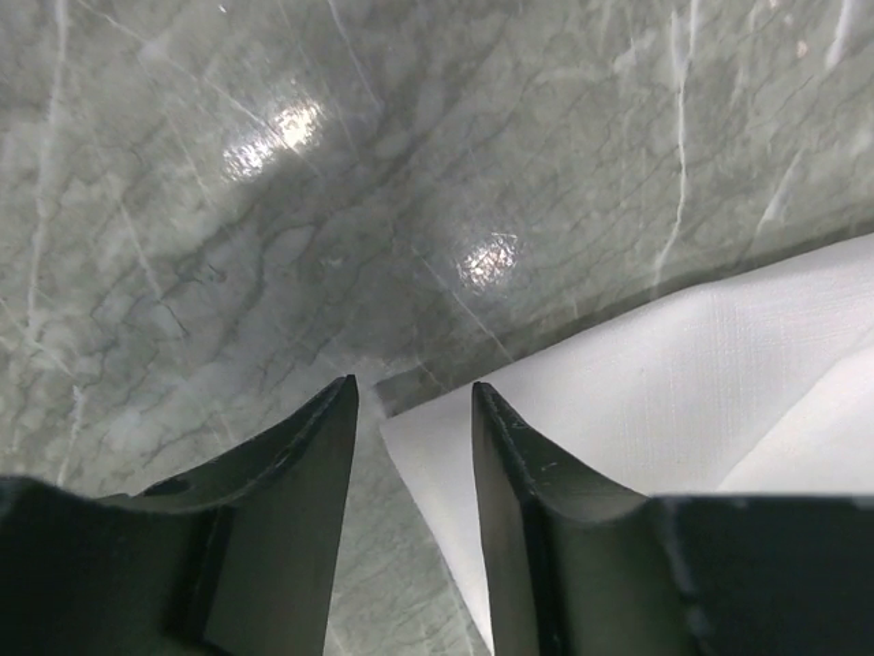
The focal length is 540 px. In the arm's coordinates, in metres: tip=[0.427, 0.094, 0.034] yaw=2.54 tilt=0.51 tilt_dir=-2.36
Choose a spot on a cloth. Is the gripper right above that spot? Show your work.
Cloth: at (732, 386)
Spot straight below the gripper: (409, 362)
Gap right in the image ≈ 0.114 m
Gap up in the image ≈ -0.015 m
Image right, in the arm's axes = (cos(yaw), sin(yaw)) = (cos(2.54), sin(2.54)) = (-0.824, 0.566)
Image up, in the arm's axes = (-sin(yaw), cos(yaw)) = (-0.566, -0.824)
Move = gap right * image right + gap up * image up = 0.114 * (-0.824, 0.566) + (-0.015) * (-0.566, -0.824) = (-0.085, 0.077) m
New position = tip + move = (0.427, 0.094) + (-0.085, 0.077) = (0.342, 0.171) m
Length of the move = sqrt((-0.085)^2 + 0.077^2) = 0.115 m
Lined up (within 0.02 m)? 0.115 >= 0.02, so no
